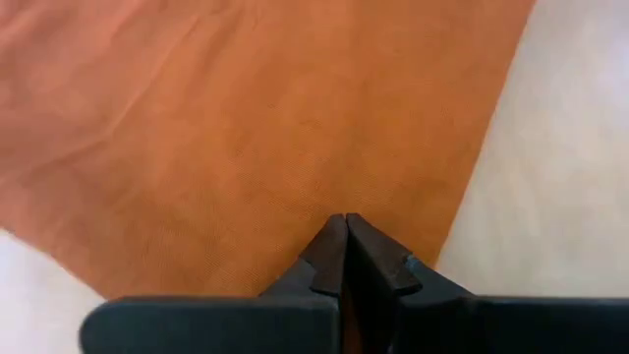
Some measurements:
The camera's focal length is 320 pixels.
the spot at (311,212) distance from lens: 115 mm
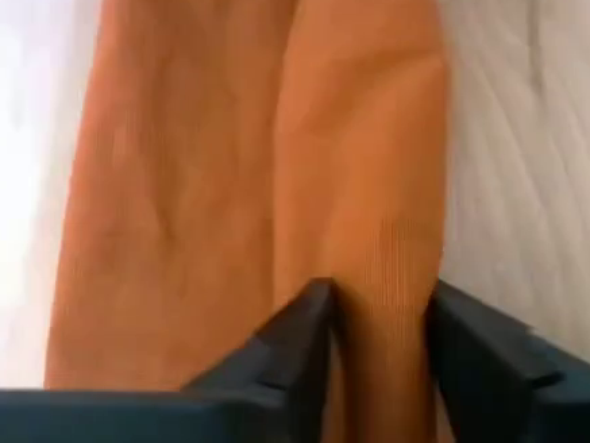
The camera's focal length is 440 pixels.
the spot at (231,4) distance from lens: 144 mm
